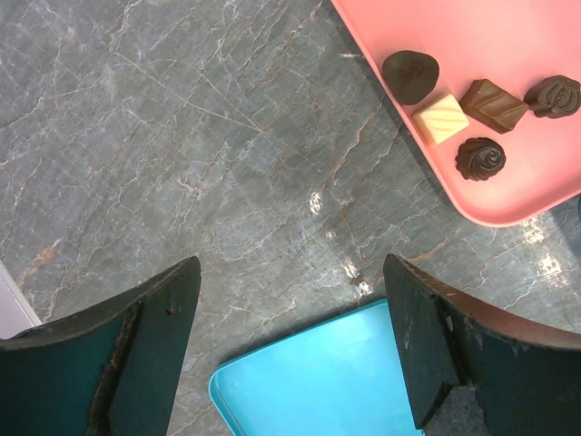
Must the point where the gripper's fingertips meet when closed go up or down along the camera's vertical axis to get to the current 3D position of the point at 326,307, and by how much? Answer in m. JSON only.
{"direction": "down", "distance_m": 0.050}

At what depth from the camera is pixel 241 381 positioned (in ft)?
0.99

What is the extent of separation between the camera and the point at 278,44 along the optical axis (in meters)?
0.24

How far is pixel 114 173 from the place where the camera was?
286 mm

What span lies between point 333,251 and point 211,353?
141 millimetres

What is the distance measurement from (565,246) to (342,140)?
6.67 inches

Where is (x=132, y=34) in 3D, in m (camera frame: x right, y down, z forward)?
(-0.120, -0.136, 0.260)

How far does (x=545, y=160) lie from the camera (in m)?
0.23

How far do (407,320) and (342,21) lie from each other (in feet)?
0.67

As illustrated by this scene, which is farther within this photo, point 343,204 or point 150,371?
point 343,204

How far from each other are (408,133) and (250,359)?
0.22 m

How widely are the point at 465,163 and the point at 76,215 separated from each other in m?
0.31

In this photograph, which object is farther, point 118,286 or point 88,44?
point 118,286

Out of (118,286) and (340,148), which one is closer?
(340,148)

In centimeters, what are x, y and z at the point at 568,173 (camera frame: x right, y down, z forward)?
(17.8, -3.0, 22.9)

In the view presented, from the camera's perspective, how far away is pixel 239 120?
26.1 centimetres

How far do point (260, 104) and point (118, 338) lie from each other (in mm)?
208

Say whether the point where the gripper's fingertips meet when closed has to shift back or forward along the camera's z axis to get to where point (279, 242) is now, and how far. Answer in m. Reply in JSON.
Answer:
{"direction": "forward", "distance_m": 0.126}

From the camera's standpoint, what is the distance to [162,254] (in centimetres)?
29.4

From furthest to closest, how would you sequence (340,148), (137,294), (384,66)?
(340,148), (384,66), (137,294)

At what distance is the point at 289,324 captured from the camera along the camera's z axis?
28.8 centimetres

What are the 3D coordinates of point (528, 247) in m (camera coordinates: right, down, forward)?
(0.163, 0.020, 0.246)

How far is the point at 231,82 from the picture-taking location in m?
0.26

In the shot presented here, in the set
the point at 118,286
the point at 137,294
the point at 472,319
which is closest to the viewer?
the point at 472,319

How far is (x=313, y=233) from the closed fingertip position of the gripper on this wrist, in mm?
121

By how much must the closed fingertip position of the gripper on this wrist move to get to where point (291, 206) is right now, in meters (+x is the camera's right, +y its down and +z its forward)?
(-0.001, -0.028, 0.118)

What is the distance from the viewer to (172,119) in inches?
10.58
